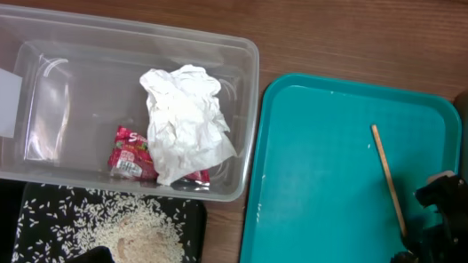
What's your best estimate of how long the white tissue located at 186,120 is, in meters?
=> 0.139 meters.
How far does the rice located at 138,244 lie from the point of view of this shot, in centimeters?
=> 40.0 centimeters.
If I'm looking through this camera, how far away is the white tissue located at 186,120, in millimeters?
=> 374 millimeters.
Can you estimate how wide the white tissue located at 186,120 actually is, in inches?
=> 3.9 inches.
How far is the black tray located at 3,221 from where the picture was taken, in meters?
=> 0.384 meters.
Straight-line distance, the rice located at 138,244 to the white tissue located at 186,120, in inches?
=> 7.3 inches.
